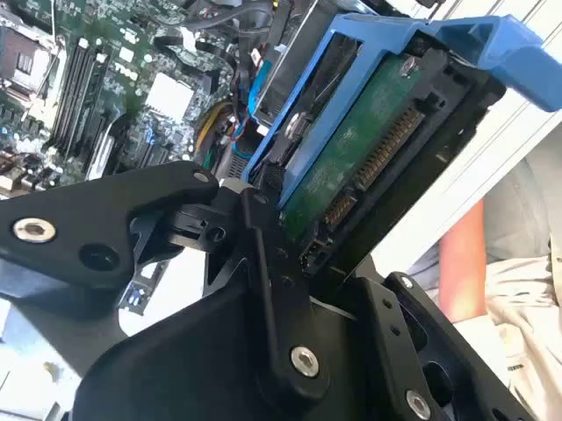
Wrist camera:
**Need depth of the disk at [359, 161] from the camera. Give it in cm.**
About 9.8 centimeters

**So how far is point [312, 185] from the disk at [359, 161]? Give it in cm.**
About 2.3 centimeters

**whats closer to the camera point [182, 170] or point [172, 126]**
Point [182, 170]

